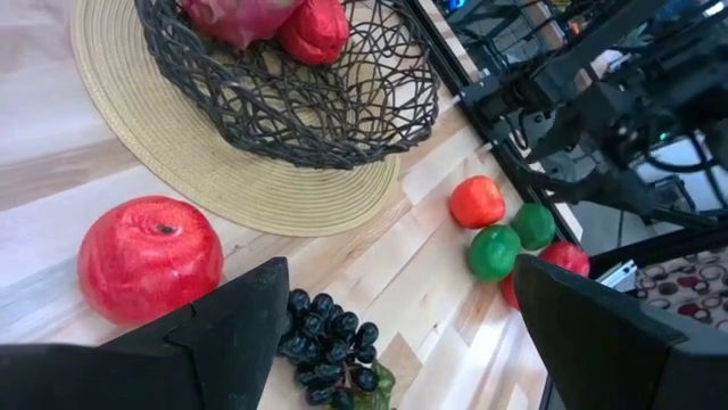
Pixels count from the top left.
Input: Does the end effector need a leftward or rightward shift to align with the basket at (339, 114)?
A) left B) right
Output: A
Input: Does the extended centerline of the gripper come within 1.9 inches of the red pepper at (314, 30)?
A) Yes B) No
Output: B
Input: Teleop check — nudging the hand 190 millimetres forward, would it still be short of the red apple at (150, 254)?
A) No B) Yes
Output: A
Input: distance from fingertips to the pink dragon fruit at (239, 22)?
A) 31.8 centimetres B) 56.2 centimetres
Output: A
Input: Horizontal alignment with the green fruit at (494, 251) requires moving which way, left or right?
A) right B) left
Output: A
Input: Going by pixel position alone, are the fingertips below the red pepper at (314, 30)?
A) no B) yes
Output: B
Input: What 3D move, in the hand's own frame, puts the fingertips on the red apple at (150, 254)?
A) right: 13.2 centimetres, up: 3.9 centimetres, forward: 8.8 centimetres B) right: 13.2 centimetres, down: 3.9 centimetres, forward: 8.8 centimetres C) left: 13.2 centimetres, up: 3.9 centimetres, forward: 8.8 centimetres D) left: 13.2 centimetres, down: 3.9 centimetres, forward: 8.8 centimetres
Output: D
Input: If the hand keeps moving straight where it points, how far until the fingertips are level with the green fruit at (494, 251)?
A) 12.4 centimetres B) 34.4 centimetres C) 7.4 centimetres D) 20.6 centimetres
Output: B
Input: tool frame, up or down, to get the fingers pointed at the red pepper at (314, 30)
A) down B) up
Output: B
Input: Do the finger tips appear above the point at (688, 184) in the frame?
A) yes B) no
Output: B
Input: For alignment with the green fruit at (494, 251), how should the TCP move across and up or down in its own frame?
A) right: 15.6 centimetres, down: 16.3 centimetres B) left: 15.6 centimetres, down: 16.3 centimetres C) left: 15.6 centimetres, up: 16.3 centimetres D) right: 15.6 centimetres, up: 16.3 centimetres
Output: A
